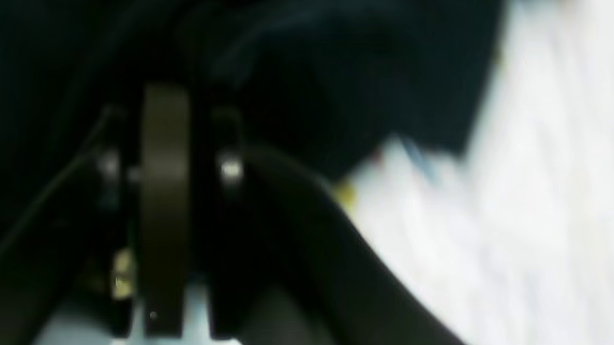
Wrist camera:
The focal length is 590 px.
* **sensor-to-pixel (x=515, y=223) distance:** 275 millimeters
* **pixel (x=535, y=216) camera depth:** 276 millimeters
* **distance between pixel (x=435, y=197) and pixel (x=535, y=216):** 42 millimeters
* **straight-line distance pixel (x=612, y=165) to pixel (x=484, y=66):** 70 millimeters
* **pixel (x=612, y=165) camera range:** 282 millimeters
